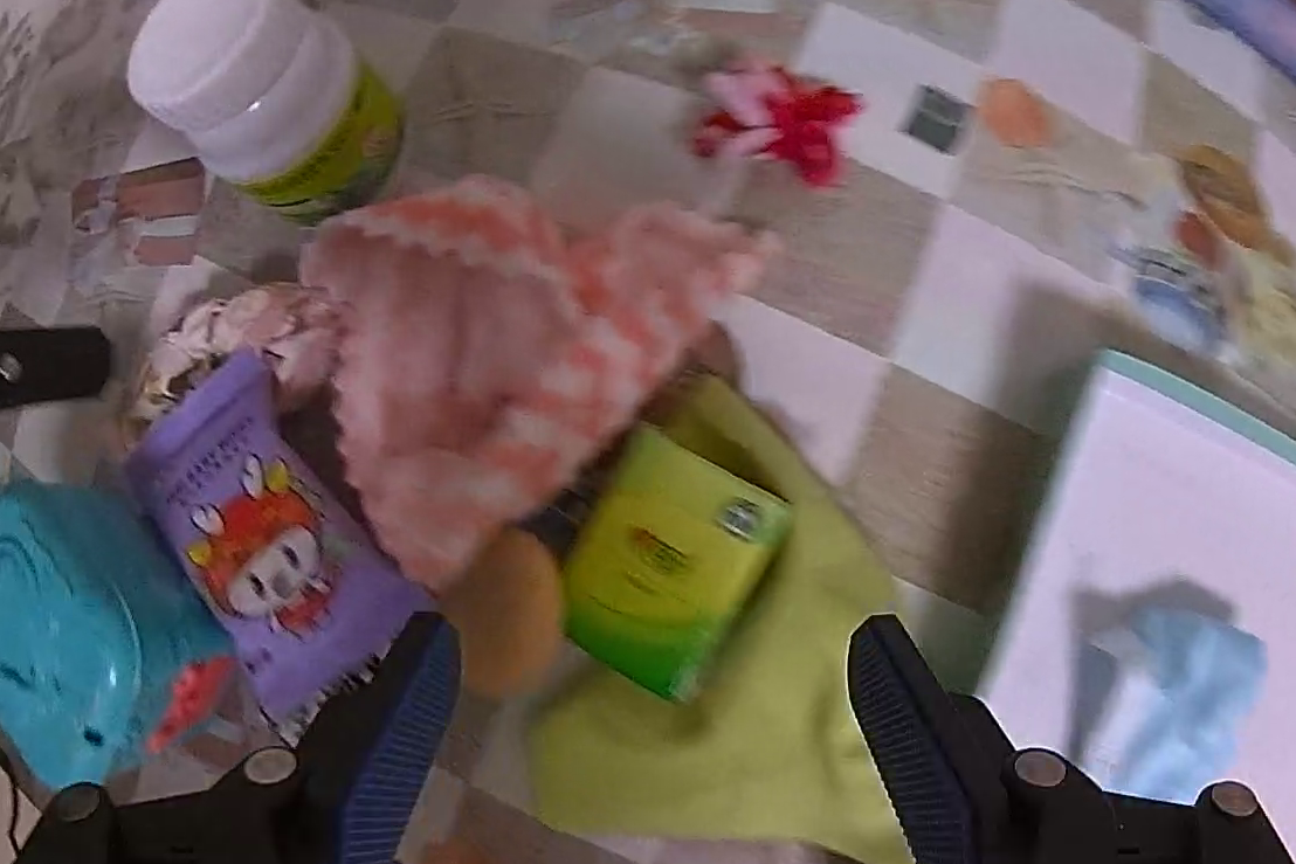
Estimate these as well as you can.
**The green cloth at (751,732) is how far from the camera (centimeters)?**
About 19.3cm.

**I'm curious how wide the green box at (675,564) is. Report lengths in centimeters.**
About 5.1cm.

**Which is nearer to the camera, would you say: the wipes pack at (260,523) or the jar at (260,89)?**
The jar.

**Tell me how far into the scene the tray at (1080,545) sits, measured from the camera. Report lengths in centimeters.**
About 20.6cm.

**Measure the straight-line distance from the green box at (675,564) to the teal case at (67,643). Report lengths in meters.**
About 0.174m.

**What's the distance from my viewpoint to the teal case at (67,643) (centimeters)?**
About 14.3cm.

